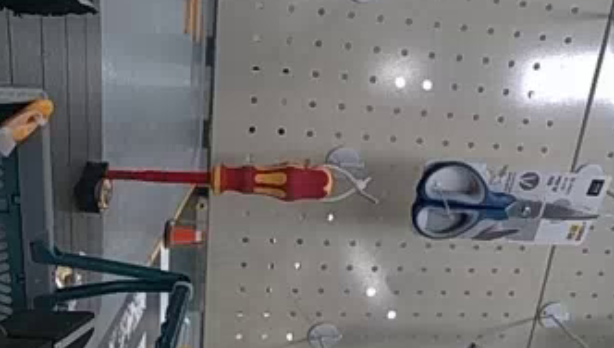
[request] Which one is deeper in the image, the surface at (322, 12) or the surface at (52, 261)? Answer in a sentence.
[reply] Between the surface at (322, 12) and the surface at (52, 261), the one that lies farther from the camera is the surface at (322, 12).
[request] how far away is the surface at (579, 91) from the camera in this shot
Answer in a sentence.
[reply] Seen from the camera, the surface at (579, 91) lies at a depth of 17.3 inches.
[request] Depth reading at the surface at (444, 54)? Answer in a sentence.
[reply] The range from the camera to the surface at (444, 54) is 16.1 inches.
